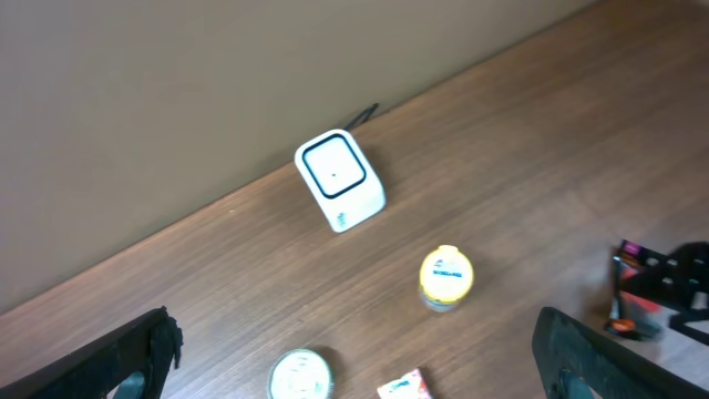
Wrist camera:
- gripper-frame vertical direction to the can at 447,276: down
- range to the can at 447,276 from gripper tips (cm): 32.5
